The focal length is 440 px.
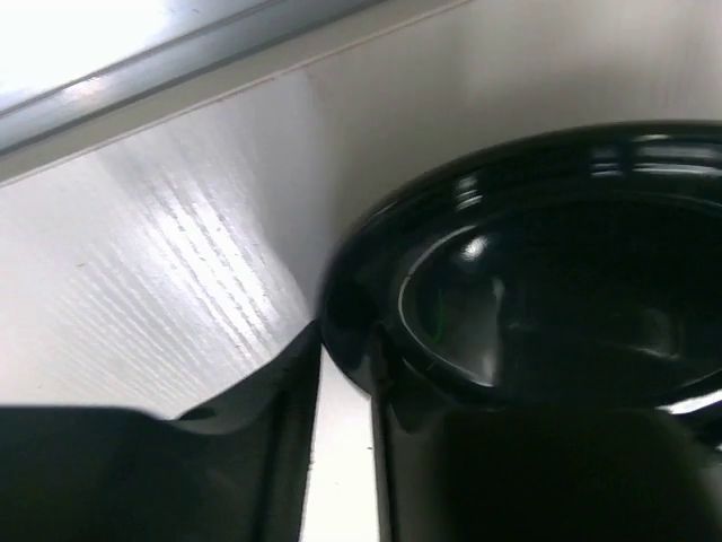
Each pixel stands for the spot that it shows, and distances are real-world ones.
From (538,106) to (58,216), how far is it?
0.119 metres

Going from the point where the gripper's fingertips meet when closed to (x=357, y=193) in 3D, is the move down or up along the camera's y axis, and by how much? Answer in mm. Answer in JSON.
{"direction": "up", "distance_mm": 38}

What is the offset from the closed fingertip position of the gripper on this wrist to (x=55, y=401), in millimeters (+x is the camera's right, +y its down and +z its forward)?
(-102, 28, 6)

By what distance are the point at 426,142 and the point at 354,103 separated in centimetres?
2.1

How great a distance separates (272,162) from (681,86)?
101mm

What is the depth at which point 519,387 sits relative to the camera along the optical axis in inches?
5.65

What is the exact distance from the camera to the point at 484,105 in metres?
0.103

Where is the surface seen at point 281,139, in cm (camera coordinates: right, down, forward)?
(-1.8, -3.1, 10.2)

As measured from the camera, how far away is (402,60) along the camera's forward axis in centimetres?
9.4

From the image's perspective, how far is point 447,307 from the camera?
0.132 meters

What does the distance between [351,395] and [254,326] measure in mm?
58

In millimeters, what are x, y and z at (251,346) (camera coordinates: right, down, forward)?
(-37, 24, 150)

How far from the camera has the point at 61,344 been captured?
0.450ft

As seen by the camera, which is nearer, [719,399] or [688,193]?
[688,193]

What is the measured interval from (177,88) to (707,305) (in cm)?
14.5

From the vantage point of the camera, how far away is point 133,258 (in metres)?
0.118

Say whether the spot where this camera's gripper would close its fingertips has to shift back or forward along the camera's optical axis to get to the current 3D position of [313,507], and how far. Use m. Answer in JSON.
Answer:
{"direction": "forward", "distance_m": 0.108}

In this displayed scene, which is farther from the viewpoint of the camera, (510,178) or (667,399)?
(667,399)

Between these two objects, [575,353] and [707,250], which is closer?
[707,250]

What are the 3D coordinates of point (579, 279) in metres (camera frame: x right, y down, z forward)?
(0.061, 0.001, 0.122)

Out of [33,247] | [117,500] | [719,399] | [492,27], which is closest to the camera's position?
[117,500]

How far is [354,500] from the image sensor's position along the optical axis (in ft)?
0.844

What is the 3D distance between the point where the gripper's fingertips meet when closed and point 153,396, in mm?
77

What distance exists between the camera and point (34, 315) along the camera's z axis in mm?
127

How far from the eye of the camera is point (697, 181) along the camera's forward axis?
101 mm

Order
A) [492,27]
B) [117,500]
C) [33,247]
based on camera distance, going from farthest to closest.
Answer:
[33,247]
[492,27]
[117,500]

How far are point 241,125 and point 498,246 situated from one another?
71 millimetres
